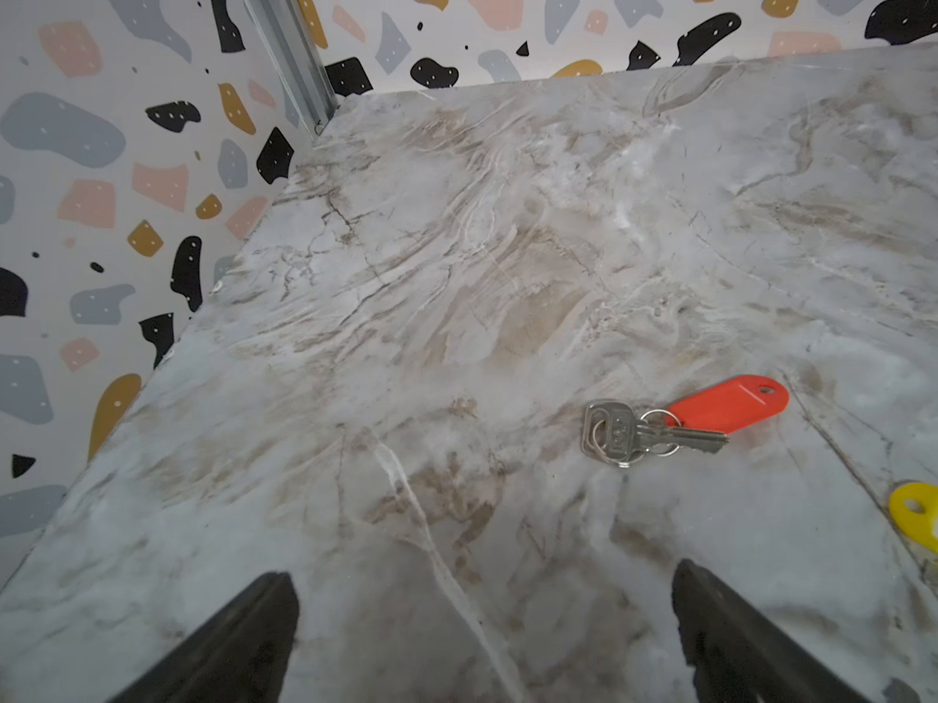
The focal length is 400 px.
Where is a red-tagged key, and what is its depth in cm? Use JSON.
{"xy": [743, 401], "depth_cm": 16.0}
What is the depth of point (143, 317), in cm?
28.8
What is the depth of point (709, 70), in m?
0.327
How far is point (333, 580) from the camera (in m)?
0.153
